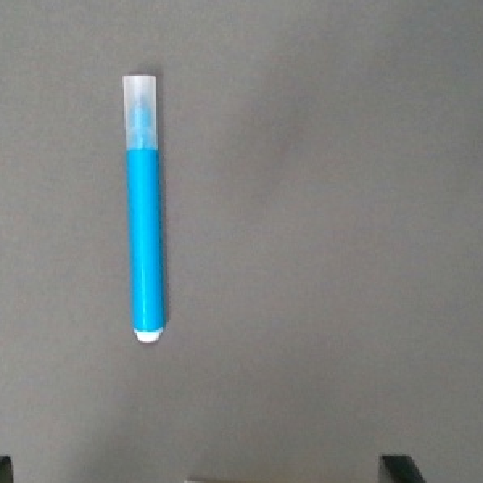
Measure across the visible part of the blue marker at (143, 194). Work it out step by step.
Actual span: about 13.0 cm
Edges: (139, 75), (149, 341)
Span in the image = sqrt((149 - 139)^2 + (341 - 75)^2) = 266 px
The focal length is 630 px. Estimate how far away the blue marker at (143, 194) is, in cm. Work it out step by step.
Distance = focal length * actual span / span in the image = 630 * 13.0 / 266 = 30.8 cm
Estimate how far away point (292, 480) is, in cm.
35.5
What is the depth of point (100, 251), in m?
0.316
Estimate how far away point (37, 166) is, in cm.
30.4
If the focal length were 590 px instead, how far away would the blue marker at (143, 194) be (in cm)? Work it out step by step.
Distance = focal length * actual span / span in the image = 590 * 13.0 / 266 = 28.8 cm
